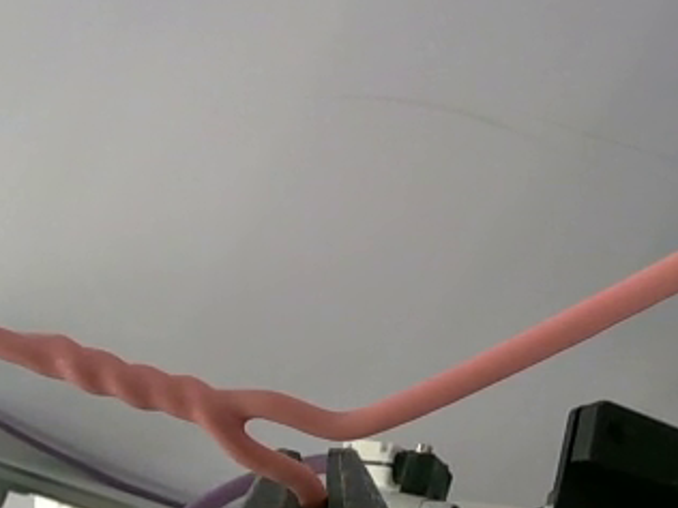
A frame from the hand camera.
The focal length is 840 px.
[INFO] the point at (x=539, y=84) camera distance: 0.54 meters.
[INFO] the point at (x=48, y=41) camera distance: 0.54 meters.
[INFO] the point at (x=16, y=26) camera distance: 0.53 meters.
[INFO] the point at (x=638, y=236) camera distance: 0.60 meters.
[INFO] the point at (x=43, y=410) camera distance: 0.69 meters.
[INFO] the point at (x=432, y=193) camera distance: 0.59 meters.
